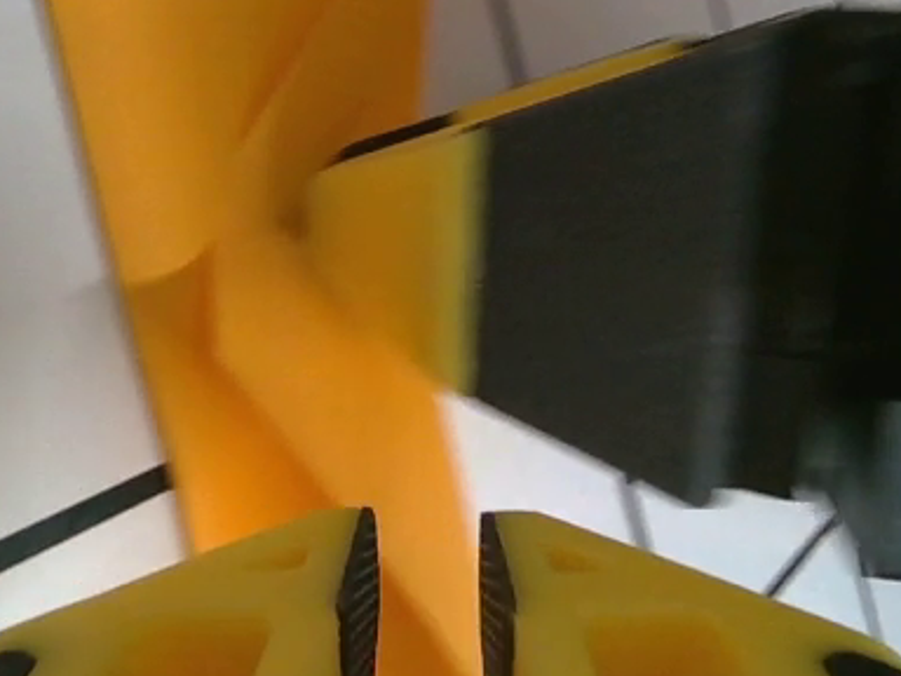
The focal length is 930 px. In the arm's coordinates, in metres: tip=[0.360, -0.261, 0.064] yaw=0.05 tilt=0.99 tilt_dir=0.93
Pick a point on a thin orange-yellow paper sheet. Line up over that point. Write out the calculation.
Thin orange-yellow paper sheet: at (224, 69)
Where the gripper would land: (159, 520)
Offset right in the picture ≈ 0.005 m
Offset up in the picture ≈ 0.070 m
Picture right, in the arm's axes = (cos(yaw), sin(yaw)) = (cos(0.05), sin(0.05)) = (0.999, 0.050)
Picture up, in the arm's axes = (-sin(yaw), cos(yaw)) = (-0.050, 0.999)
Move = offset right * picture right + offset up * picture up = 0.005 * (0.999, 0.050) + 0.070 * (-0.050, 0.999) = (0.001, 0.070) m
Target = tip + move = (0.360, -0.261) + (0.001, 0.070) = (0.361, -0.191) m
Distance to move = sqrt(0.001^2 + 0.070^2) = 0.070 m
Lined up before the move (within 0.02 m)? 0.070 >= 0.02, so no
